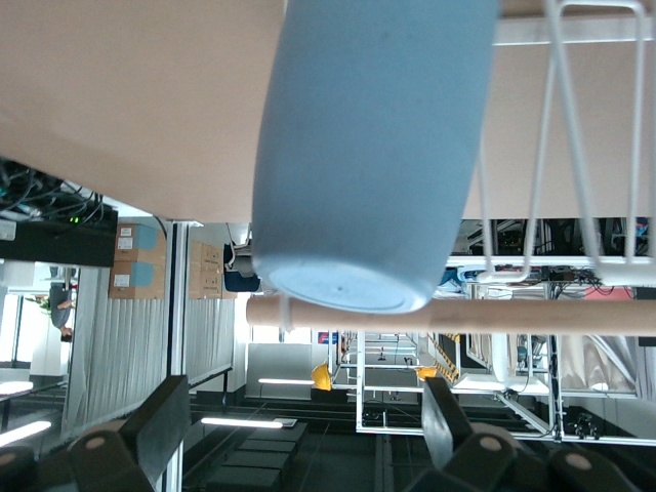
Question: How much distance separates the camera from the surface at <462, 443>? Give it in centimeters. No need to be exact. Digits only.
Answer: 11

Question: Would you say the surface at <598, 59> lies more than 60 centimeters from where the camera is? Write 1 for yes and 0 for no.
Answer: 0

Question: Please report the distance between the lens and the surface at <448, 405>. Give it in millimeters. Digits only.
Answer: 127

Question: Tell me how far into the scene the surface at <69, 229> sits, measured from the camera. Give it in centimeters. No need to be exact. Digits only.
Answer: 72

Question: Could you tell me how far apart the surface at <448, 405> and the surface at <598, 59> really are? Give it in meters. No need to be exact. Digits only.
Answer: 0.28

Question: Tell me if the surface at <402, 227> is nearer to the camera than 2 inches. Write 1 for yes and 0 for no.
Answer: 0

